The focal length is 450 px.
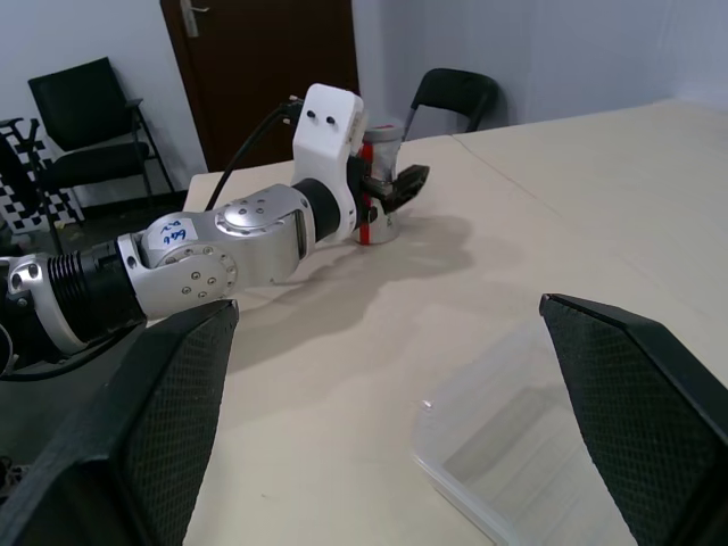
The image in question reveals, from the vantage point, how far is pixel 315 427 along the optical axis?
10.97 inches

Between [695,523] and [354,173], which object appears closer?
[695,523]

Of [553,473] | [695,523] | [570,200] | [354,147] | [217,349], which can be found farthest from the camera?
[570,200]

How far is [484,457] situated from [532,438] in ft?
0.10

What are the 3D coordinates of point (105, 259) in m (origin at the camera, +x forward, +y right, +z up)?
(0.285, -0.162, 0.008)

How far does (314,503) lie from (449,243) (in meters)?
0.29

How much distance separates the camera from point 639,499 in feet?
0.23

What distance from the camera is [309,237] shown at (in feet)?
1.11

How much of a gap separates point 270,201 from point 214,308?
0.24m

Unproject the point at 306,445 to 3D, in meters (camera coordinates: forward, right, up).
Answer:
(0.268, -0.031, -0.104)

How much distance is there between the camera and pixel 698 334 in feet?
1.01

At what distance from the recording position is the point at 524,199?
1.698ft

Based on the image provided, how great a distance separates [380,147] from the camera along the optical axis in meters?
0.38

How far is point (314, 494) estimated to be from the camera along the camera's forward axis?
0.24 m

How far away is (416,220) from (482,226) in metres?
0.07

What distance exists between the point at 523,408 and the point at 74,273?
0.953 ft

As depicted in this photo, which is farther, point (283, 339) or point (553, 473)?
point (283, 339)

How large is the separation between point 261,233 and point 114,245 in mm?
95

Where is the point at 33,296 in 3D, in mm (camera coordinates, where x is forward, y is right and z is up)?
(265, -194, -14)

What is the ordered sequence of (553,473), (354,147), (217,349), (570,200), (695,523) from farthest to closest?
(570,200) > (354,147) > (553,473) > (217,349) > (695,523)

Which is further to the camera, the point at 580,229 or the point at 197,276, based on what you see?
the point at 580,229

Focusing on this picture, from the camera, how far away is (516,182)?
0.56 meters

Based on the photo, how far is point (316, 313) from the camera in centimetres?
37.9
